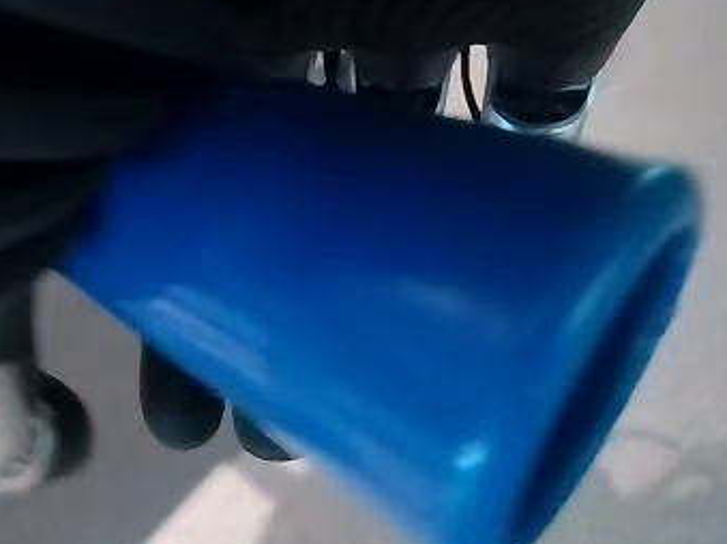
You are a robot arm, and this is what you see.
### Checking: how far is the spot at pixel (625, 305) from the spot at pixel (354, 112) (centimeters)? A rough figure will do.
4 cm

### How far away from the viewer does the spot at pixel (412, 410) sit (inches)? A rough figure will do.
3 in

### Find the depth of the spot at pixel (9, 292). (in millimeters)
75 mm

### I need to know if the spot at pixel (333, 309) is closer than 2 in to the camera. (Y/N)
N

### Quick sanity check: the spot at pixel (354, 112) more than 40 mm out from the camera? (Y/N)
Y

